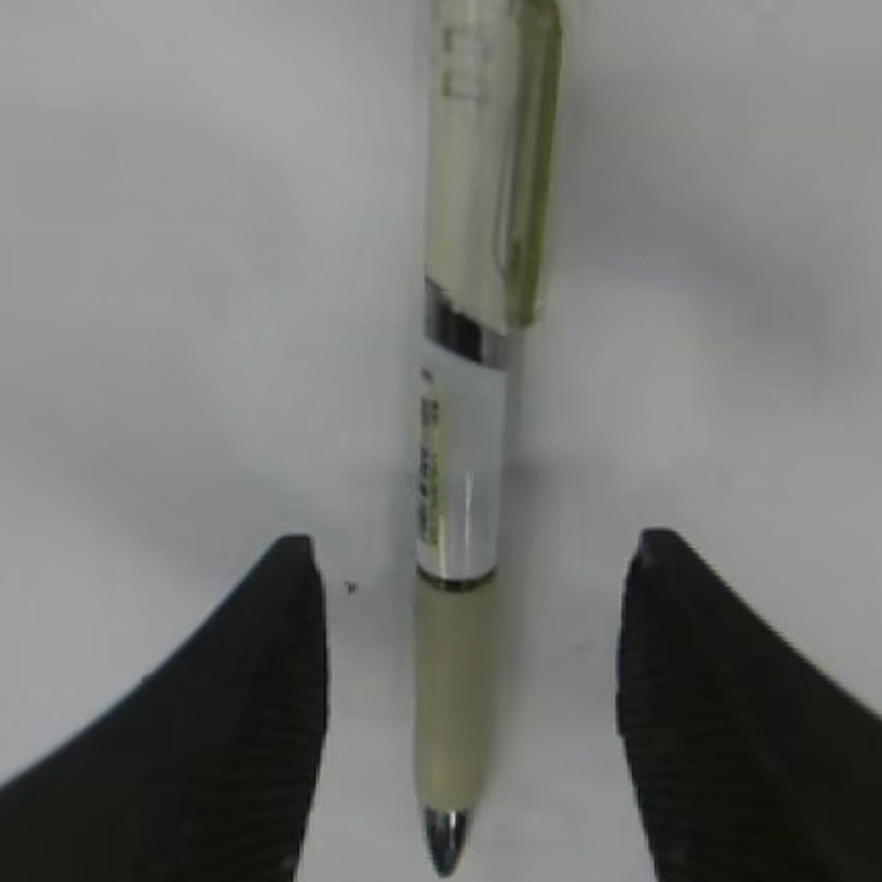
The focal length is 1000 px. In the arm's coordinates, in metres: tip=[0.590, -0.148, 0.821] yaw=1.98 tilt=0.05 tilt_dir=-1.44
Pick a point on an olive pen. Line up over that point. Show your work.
Olive pen: pixel (472, 431)
Where the gripper would land: (469, 492)
Error right in the picture ≈ 0.000 m
Error up in the picture ≈ 0.009 m
Picture right, in the arm's axes = (cos(yaw), sin(yaw)) = (cos(1.98), sin(1.98)) = (-0.398, 0.917)
Picture up, in the arm's axes = (-sin(yaw), cos(yaw)) = (-0.917, -0.398)
Move = error right × picture right + error up × picture up = 0.000 × (-0.398, 0.917) + 0.009 × (-0.917, -0.398) = (-0.008, -0.004) m
Target = tip + move = (0.590, -0.148) + (-0.008, -0.004) = (0.582, -0.152) m
Length of the move = √((-0.008)² + (-0.004)²) = 0.009 m
Lined up before moving (within 0.02 m)? 0.009 < 0.02, so yes
